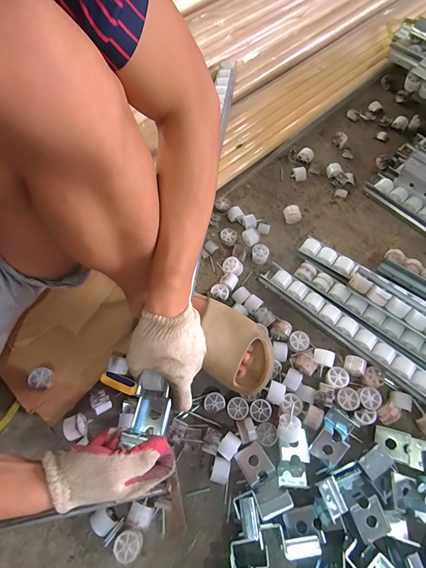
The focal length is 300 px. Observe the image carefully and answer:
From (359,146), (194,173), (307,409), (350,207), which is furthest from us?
(359,146)

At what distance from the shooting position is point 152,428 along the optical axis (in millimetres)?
395

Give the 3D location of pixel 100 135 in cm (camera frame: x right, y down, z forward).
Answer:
(-7.6, -10.1, 20.6)

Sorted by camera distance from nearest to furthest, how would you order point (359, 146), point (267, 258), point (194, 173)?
point (194, 173) < point (267, 258) < point (359, 146)

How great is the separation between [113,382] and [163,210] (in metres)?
0.334

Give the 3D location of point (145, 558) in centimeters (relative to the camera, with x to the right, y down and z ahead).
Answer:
(-9.7, 39.4, 43.6)

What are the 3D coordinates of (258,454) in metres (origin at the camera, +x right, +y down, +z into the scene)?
(0.070, 0.264, 0.467)

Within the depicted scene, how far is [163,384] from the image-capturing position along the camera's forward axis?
0.385 m

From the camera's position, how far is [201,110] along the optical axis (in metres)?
0.291

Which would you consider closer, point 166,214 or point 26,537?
point 166,214

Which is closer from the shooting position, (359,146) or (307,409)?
(307,409)

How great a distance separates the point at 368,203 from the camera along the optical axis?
68.9cm

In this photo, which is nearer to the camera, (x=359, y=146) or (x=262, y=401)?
(x=262, y=401)

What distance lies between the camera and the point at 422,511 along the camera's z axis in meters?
0.404

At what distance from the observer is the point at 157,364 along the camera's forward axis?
36.8cm

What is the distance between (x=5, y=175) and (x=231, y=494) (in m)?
0.496

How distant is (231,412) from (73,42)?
486mm

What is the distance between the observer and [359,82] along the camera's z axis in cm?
86.2

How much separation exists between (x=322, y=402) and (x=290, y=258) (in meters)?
0.284

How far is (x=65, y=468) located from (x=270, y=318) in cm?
37.9

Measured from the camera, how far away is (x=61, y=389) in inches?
20.72

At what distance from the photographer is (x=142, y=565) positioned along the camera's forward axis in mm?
432

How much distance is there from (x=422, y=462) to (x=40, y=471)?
0.528 meters
